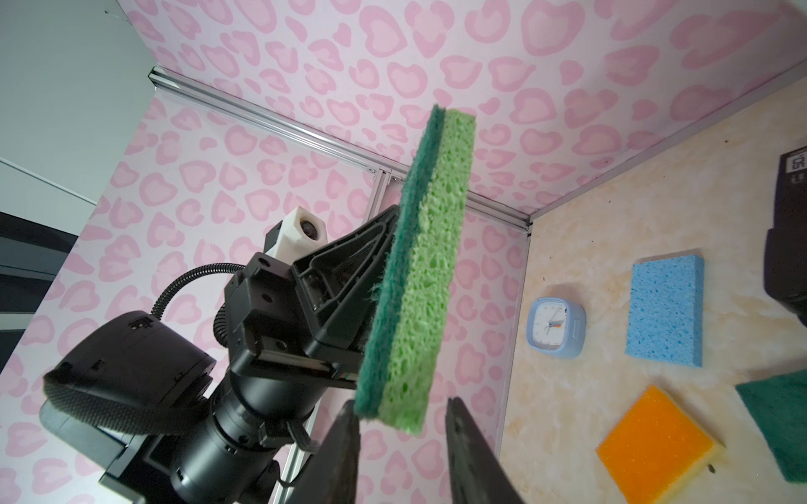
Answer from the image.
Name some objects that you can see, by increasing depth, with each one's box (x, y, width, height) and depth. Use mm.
1. orange sponge: [596, 385, 126, 119]; 305 mm
2. blue sponge: [626, 255, 78, 112]; 339 mm
3. blue alarm clock: [526, 297, 60, 61]; 475 mm

